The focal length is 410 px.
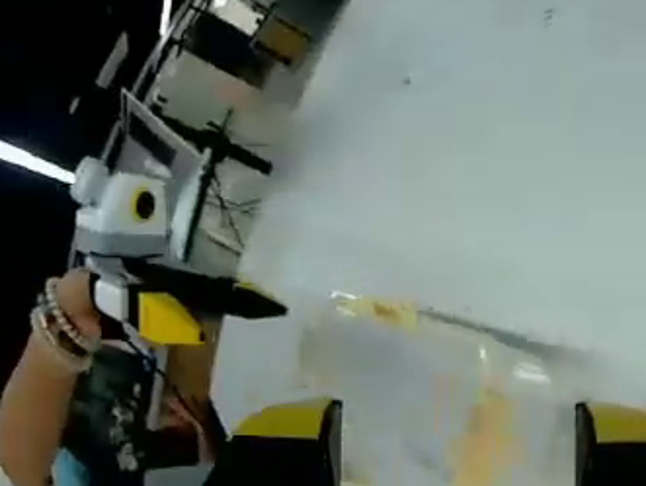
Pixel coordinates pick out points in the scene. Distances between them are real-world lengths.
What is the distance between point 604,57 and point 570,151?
3.28 inches

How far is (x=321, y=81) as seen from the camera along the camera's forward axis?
0.873 m

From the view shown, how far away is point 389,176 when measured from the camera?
442mm

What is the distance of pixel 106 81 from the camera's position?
5.218 meters

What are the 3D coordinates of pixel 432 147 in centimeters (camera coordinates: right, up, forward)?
(10.4, 9.4, 38.6)

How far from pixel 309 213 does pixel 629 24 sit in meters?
0.483

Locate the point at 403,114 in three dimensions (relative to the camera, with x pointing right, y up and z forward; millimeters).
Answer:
(90, 152, 466)

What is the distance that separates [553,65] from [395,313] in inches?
9.86

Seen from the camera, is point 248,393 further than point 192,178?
No

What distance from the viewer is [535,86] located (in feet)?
0.935

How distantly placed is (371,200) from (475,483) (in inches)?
12.37

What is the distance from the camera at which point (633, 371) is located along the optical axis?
15.6 centimetres

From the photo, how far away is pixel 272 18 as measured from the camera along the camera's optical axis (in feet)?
15.836

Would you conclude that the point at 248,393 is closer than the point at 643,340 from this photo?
No

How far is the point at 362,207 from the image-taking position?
0.473 metres

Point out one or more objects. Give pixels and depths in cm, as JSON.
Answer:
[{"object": "yellow latch", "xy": [481, 451], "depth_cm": 22.6}]

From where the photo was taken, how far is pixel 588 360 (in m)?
0.182

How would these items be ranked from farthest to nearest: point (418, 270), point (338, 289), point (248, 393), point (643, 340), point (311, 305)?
point (248, 393) → point (311, 305) → point (338, 289) → point (418, 270) → point (643, 340)
